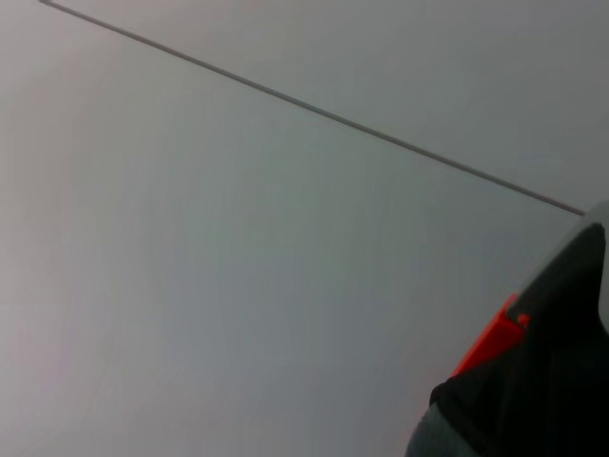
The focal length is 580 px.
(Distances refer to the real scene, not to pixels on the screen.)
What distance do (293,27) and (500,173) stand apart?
8.89 inches

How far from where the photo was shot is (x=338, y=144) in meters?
0.46

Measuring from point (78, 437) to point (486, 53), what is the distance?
44.2cm

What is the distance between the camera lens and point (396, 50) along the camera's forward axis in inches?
20.27

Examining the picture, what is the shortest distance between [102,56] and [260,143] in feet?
0.53

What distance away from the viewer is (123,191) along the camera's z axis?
0.43 meters

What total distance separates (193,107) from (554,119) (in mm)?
297

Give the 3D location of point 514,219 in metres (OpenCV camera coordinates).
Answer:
(0.162, -0.009, 0.436)

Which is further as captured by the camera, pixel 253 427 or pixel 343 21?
pixel 343 21

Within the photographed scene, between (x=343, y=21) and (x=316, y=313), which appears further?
(x=343, y=21)

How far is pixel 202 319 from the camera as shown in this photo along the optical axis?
39.2 centimetres

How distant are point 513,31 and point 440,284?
0.880 feet

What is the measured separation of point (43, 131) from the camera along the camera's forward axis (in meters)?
0.46

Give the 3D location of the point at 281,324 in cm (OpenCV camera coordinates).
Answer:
(-1.1, 6.3, 39.2)

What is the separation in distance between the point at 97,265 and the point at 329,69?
0.25 m

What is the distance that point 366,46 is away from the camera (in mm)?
517

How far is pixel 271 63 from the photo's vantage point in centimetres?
50.4

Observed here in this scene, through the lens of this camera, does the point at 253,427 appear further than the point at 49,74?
No

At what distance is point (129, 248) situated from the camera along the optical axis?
1.358 ft

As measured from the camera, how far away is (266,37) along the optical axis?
1.703 ft

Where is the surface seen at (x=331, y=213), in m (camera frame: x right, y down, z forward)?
(0.025, -0.013, 0.434)
